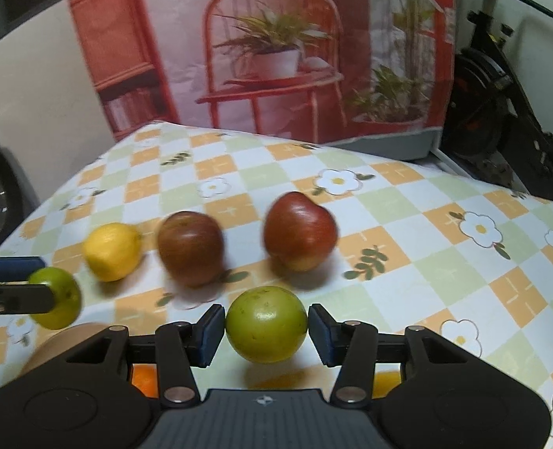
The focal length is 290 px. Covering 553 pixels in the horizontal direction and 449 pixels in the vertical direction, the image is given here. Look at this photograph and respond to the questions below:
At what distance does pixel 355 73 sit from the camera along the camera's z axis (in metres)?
0.852

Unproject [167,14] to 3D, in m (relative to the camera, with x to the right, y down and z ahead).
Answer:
(-0.280, -0.562, 0.587)

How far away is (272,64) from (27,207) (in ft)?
3.995

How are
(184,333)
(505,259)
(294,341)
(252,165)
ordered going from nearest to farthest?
(184,333) < (294,341) < (505,259) < (252,165)

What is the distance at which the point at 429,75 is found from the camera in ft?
2.939

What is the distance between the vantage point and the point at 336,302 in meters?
0.228

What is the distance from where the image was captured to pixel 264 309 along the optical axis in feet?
0.439

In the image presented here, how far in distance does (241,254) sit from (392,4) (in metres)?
0.961

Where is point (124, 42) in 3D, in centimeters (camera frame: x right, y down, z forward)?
(-39.8, -49.7, 59.4)

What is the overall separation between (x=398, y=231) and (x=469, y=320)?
4.57 inches

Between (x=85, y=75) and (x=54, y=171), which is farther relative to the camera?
(x=54, y=171)

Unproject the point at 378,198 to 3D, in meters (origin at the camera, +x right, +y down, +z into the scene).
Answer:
(0.117, -0.030, 0.320)

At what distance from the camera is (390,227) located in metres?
0.285

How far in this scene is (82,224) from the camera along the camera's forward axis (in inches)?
13.74

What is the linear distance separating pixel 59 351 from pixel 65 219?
0.831 feet

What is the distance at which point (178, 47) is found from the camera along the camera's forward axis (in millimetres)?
663

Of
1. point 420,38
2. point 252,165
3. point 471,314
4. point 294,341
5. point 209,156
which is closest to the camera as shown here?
point 294,341

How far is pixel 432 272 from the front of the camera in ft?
0.777

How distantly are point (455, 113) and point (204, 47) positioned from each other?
40.54 inches

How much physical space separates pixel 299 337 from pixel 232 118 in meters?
0.830

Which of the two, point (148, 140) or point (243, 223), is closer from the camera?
point (243, 223)

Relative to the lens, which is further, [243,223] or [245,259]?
[243,223]

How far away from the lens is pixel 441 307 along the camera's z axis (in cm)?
20.9
